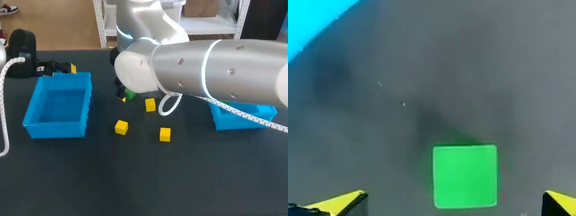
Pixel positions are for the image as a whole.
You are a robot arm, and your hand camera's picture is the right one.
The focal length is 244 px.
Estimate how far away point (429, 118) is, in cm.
13.8
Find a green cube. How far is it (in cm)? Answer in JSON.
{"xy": [465, 176], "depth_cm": 10.7}
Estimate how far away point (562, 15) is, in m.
0.15
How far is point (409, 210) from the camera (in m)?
0.13
